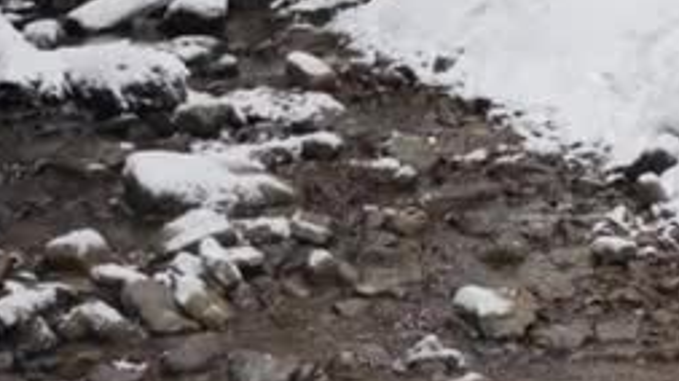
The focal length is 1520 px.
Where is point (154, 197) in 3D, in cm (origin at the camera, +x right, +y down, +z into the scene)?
(-108, 4, 882)

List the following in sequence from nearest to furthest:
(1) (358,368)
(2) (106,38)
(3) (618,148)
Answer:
(1) (358,368), (3) (618,148), (2) (106,38)

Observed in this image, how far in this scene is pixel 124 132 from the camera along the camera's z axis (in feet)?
32.5

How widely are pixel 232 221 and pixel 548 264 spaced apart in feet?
5.92

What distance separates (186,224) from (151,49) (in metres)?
2.44

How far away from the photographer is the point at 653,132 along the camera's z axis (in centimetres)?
906

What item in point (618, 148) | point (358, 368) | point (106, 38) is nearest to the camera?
point (358, 368)

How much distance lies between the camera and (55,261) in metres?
8.20

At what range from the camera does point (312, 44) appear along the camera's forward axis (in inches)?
437

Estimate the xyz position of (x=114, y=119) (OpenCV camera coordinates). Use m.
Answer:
(-1.50, -0.47, 10.07)

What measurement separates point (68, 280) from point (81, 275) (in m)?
0.09

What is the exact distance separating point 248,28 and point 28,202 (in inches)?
118

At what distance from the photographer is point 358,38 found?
11069 millimetres

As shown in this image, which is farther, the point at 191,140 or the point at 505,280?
the point at 191,140

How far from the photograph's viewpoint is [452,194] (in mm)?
8955

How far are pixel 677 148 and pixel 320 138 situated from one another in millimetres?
2213

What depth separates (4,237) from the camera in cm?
854

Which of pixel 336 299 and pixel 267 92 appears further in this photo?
pixel 267 92

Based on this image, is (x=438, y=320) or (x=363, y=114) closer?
(x=438, y=320)

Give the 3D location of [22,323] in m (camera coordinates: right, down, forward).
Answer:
(-1.56, 0.66, 7.51)

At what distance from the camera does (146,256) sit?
832cm

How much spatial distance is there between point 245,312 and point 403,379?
107cm

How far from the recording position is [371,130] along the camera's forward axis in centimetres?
980
